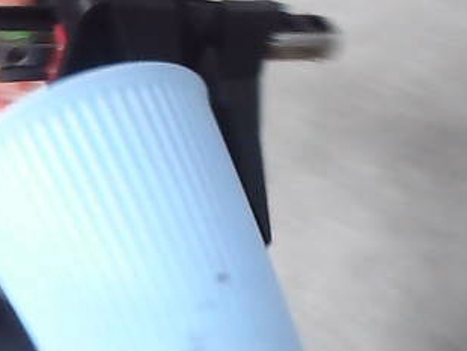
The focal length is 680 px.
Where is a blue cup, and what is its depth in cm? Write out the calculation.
Pixel: (97, 193)
Endpoints: (36, 343), (256, 227)
Span in the image = sqrt((256 - 36)**2 + (343 - 227)**2) = 249 px
True span ~ 6.4 cm
Depth = focal length * true span / span in the image = 680 * 6.4 / 249 = 17.5 cm
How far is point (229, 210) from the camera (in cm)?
17.6
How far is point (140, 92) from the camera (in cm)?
16.3
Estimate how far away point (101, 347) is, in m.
0.165
